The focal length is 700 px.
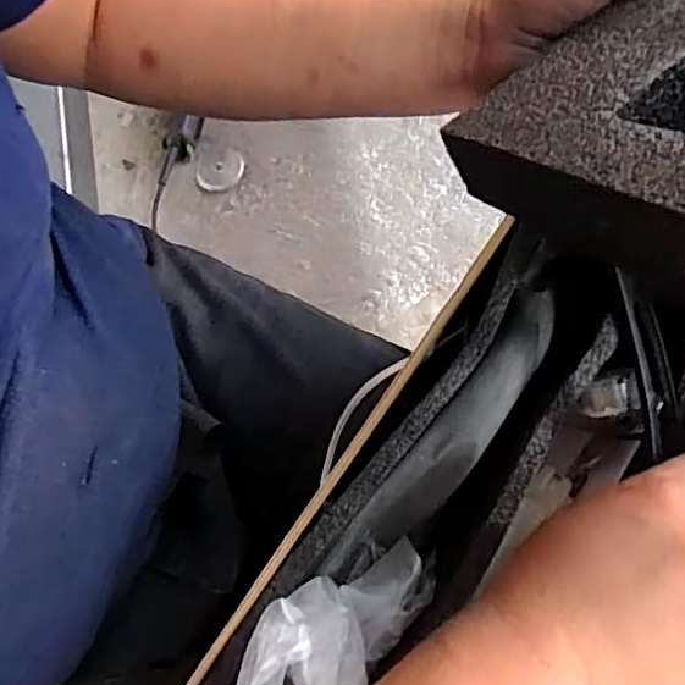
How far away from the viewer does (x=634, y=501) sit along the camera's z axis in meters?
0.283

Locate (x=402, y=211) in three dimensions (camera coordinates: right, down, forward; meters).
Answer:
(0.091, -0.199, 1.050)

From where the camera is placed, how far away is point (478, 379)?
36.8 centimetres

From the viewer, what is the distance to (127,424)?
0.352m

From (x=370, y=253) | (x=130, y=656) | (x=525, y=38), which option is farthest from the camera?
(x=370, y=253)

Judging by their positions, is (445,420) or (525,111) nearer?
(525,111)

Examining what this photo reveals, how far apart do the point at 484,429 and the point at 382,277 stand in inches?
26.51

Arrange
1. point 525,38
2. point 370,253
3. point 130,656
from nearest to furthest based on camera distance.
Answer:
point 525,38, point 130,656, point 370,253

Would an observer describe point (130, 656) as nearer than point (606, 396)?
No

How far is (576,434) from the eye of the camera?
0.417 meters

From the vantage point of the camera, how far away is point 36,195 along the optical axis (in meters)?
0.297

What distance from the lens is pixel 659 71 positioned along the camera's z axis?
9.50 inches

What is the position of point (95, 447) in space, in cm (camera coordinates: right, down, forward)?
(-11.8, 5.0, 33.9)

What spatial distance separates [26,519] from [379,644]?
0.177m

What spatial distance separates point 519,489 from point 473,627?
0.302ft

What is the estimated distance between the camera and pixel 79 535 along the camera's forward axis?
1.112ft

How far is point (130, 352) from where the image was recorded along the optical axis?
1.188ft

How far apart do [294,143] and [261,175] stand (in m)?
0.074

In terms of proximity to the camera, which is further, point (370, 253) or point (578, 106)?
point (370, 253)

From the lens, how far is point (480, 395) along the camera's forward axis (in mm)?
367

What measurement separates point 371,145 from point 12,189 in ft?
2.799

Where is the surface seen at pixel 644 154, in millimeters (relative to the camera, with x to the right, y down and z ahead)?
(94, -59, 212)

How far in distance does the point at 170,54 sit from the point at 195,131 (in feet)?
2.462
